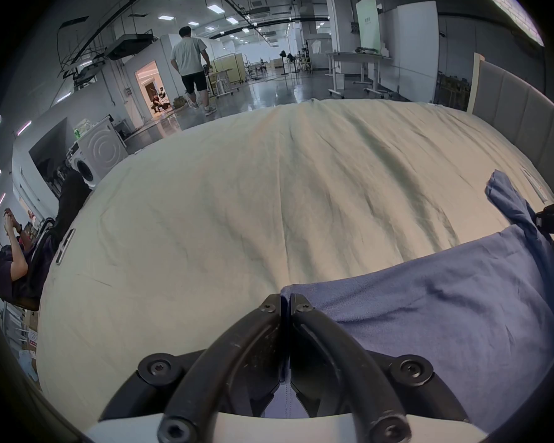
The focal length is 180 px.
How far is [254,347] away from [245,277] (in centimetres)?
10.9

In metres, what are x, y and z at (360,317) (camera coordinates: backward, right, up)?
(-0.124, 0.069, -0.081)

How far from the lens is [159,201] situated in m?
0.292

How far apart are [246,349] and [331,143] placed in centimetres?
33.5

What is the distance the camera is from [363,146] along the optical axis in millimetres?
283

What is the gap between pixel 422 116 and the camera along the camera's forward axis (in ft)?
1.224

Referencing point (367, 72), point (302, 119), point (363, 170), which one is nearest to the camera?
point (363, 170)

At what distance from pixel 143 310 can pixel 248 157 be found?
0.299 m

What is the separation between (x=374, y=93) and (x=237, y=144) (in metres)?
3.336

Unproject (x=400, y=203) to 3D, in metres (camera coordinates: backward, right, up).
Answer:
(-0.188, 0.156, 0.023)

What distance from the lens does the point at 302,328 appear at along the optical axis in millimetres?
74

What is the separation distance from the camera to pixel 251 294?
157 millimetres

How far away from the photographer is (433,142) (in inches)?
10.58

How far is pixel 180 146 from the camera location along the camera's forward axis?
0.477m

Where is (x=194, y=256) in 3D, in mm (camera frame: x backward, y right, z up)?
(-196, -99, -42)

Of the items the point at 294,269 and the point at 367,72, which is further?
the point at 367,72

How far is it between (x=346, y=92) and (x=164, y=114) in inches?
225.61

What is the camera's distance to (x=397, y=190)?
0.202m

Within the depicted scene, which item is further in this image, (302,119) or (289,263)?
(302,119)

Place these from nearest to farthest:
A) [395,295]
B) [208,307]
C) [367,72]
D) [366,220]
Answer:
[395,295], [208,307], [366,220], [367,72]

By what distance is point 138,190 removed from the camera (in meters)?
0.349

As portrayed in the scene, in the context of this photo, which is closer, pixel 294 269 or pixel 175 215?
pixel 294 269

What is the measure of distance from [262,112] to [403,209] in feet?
1.735
